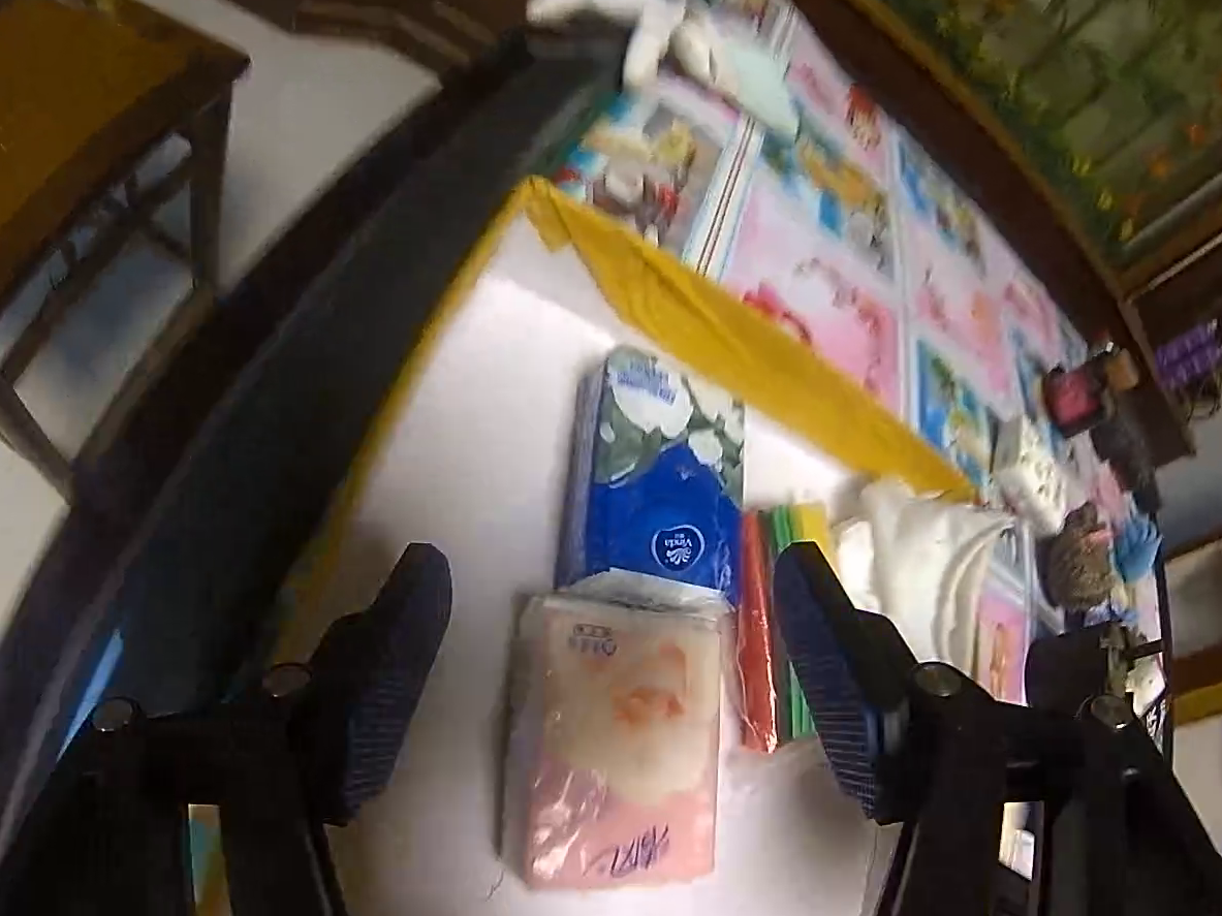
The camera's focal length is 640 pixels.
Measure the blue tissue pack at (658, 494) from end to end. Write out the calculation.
Physical size ≈ 7.3 cm
Opposite edges: (645, 605), (674, 366)
Size in the image = √((674 − 645)² + (605 − 366)²) = 241 px
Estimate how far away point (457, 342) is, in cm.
18.8
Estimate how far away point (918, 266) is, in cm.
42.5
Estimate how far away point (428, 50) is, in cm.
130.0
